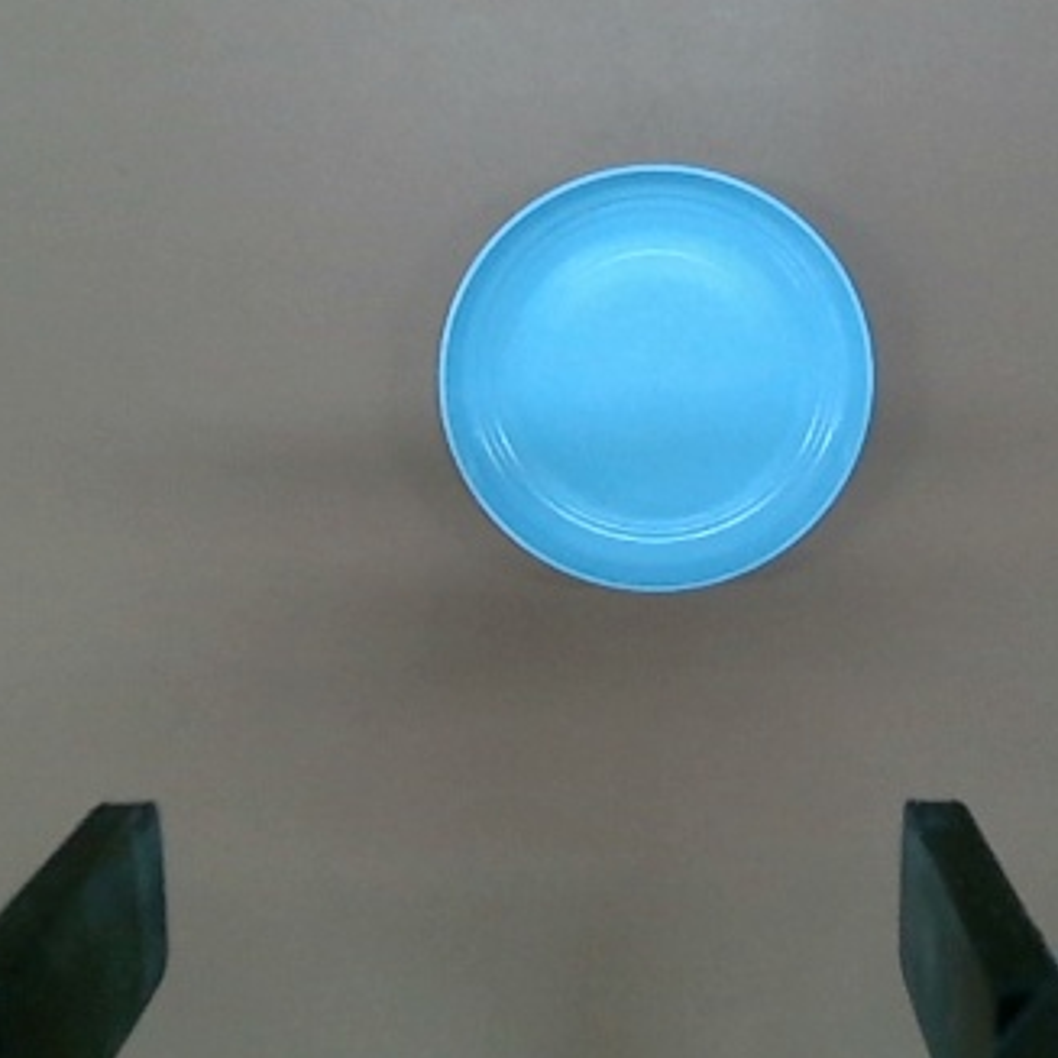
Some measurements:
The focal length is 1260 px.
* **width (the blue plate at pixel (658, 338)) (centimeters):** 19.6
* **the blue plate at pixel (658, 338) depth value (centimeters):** 58.6
